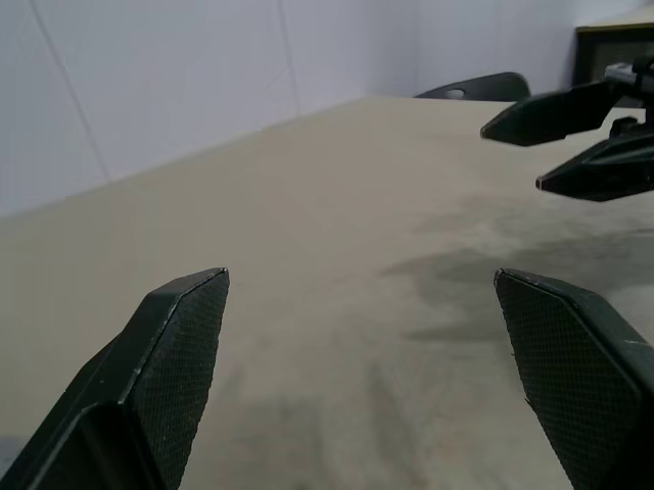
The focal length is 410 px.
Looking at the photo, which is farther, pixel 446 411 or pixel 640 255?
pixel 640 255

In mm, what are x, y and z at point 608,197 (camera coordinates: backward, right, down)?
(-177, 124, -22)

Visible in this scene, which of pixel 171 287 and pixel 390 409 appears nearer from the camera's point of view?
pixel 171 287

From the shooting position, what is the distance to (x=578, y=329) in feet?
0.230

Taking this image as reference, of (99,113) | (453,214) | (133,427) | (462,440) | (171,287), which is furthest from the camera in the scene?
(99,113)

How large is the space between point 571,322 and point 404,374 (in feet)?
0.496

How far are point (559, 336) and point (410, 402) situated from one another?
13.6cm

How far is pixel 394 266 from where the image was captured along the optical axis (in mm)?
300

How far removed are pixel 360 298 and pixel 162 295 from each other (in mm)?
207

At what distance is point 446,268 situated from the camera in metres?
0.290

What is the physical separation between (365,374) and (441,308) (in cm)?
6.9

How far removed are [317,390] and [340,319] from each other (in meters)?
0.056

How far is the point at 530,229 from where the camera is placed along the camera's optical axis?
31.8cm

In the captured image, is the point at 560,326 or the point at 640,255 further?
the point at 640,255

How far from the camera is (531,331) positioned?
86 mm

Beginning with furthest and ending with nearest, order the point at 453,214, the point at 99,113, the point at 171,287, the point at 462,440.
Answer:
the point at 99,113 > the point at 453,214 > the point at 462,440 > the point at 171,287

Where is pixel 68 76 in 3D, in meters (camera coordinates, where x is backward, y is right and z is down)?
(-0.529, -0.342, -0.227)

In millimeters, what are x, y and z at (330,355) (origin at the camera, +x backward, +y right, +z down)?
(-232, 2, 63)

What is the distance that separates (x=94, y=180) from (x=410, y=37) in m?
0.683

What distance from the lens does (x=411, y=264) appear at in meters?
0.300

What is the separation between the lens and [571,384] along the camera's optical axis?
7.2 centimetres

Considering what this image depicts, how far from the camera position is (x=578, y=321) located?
0.070m

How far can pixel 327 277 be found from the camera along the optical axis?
0.990ft
